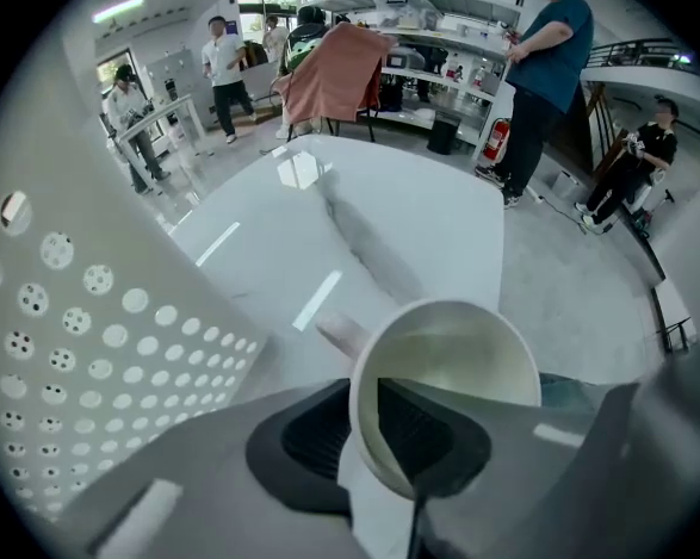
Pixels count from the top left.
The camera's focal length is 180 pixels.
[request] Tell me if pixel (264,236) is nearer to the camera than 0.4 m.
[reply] Yes.
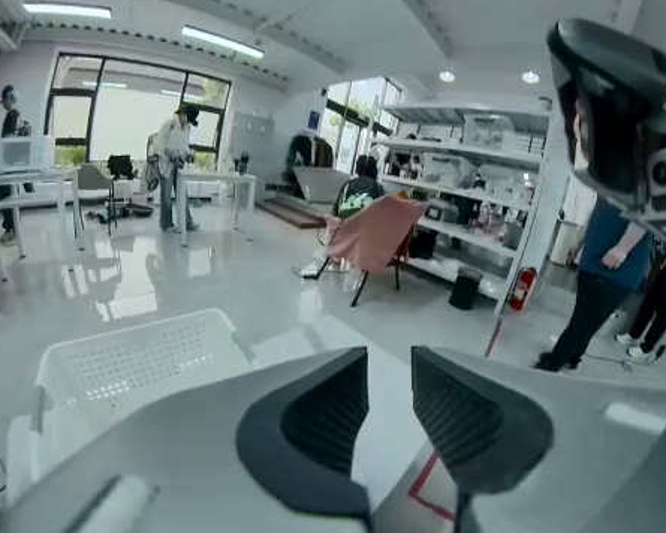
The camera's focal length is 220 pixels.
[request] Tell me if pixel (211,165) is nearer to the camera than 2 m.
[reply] No.
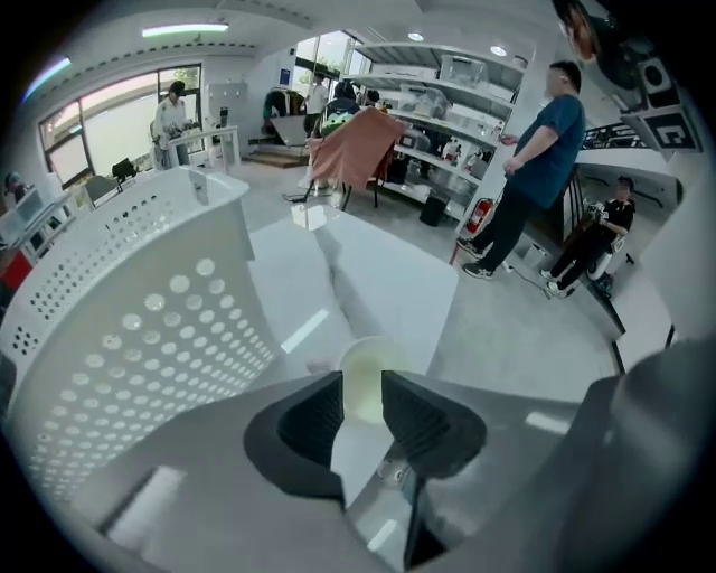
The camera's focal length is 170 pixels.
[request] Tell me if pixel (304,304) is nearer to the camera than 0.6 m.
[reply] Yes.
